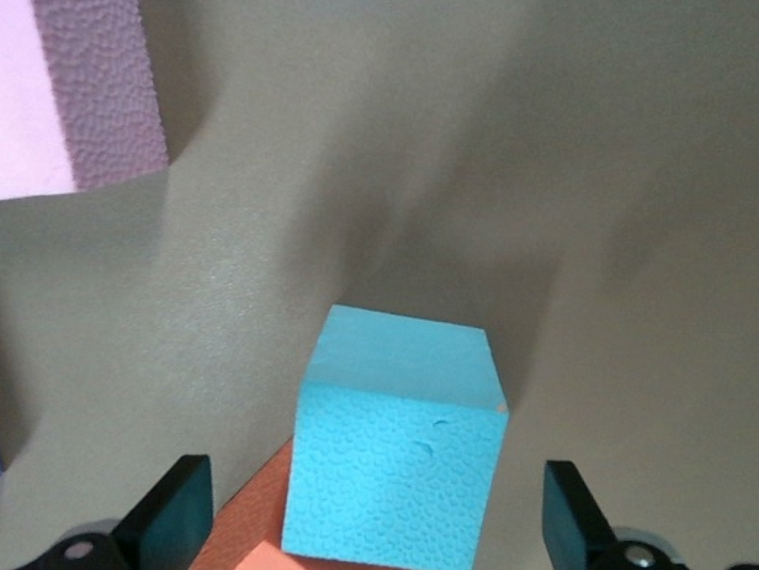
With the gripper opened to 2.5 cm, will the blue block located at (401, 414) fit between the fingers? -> No.
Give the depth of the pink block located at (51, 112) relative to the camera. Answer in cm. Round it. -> The camera is 14 cm from the pink block located at (51, 112).
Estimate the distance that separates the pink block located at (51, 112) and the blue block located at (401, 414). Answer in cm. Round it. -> They're about 12 cm apart.
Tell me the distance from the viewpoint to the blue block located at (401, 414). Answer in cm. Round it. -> Somewhere near 16 cm.
